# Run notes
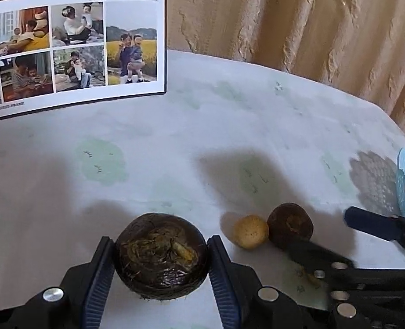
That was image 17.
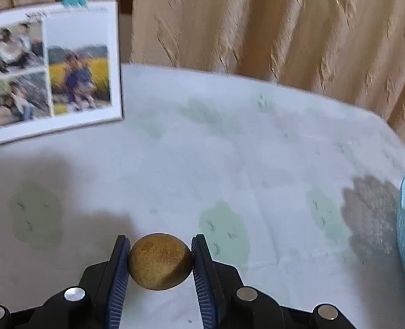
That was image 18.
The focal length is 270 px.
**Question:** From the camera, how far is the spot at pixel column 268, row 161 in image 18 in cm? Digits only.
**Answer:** 30.5

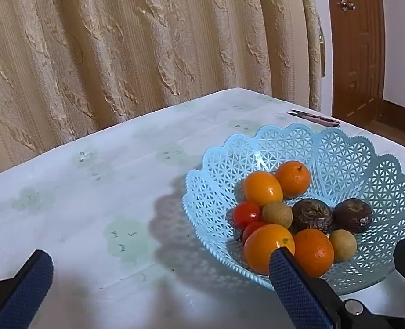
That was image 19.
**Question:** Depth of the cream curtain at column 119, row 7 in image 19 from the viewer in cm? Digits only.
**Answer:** 59.6

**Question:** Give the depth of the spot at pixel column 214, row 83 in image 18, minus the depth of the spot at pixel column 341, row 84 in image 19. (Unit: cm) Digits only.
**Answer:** -108.5

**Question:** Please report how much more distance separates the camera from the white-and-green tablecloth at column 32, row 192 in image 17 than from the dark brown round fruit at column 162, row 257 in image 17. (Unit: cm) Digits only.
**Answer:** 8.9

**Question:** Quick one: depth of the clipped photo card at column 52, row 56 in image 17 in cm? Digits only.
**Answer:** 25.5

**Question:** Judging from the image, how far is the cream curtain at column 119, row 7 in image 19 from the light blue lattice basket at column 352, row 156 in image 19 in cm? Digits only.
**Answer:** 64.0

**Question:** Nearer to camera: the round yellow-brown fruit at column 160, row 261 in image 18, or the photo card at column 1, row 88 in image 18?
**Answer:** round yellow-brown fruit

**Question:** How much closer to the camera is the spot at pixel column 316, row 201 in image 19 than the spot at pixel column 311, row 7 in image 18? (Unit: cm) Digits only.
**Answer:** 35.2

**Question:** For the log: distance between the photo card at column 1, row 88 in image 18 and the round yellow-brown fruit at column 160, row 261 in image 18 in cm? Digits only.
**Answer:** 24.0

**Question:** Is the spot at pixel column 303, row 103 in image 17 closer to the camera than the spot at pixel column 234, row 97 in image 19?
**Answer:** Yes

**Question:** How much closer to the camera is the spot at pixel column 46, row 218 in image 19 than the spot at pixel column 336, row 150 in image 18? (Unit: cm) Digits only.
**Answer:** 7.3

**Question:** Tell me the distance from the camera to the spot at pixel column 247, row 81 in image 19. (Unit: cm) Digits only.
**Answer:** 89.3

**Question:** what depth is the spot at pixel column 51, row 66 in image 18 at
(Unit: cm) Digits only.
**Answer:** 23.3

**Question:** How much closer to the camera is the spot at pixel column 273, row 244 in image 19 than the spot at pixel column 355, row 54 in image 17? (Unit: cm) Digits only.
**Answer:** 58.6

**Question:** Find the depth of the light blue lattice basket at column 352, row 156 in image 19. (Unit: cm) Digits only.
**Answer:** 26.6

